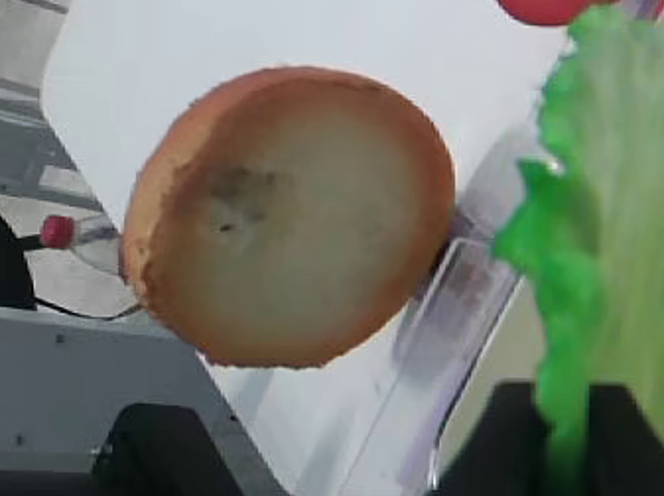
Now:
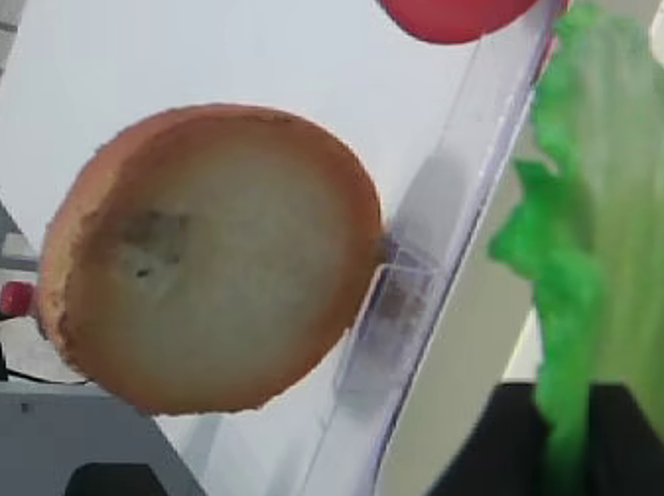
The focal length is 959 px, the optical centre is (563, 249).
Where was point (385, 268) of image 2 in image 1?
[460, 242]
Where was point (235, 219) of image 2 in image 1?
[318, 181]
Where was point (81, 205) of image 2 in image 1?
[174, 158]
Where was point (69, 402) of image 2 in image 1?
[102, 337]
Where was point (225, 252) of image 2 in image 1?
[306, 214]
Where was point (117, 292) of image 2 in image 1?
[201, 244]
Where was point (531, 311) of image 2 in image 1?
hidden
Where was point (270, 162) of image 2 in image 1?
[356, 128]
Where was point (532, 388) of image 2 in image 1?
on the gripper
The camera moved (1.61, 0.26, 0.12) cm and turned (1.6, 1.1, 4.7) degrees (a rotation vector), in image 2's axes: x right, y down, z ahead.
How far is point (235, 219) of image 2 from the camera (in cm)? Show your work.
In image 1: (318, 181)
Lens distortion: small
With the camera's turn undone = (318, 181) rotated by (-1.6, -1.1, -4.7) degrees = (295, 229)
Parallax in x = 295 − 235 = 60 px
Pixels from centre = 295 − 563 = -268 px
Depth = (focal length × move right − pixels from centre × move ahead) ÷ parallax = (959 × 1.61 − (-268) × 0.12) ÷ 60 = (1543.99 − (-32.16)) ÷ 60 = 1576.15 ÷ 60 = 26.3 cm
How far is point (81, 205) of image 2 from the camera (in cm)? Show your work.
In image 1: (174, 158)
Lens distortion: small
With the camera's turn undone = (174, 158) rotated by (-1.6, -1.1, -4.7) degrees = (148, 217)
Parallax in x = 148 − 81 = 67 px
Pixels from centre = 148 − 563 = -415 px
Depth = (focal length × move right − pixels from centre × move ahead) ÷ parallax = (959 × 1.61 − (-415) × 0.12) ÷ 67 = (1543.99 − (-49.8)) ÷ 67 = 1593.79 ÷ 67 = 23.8 cm
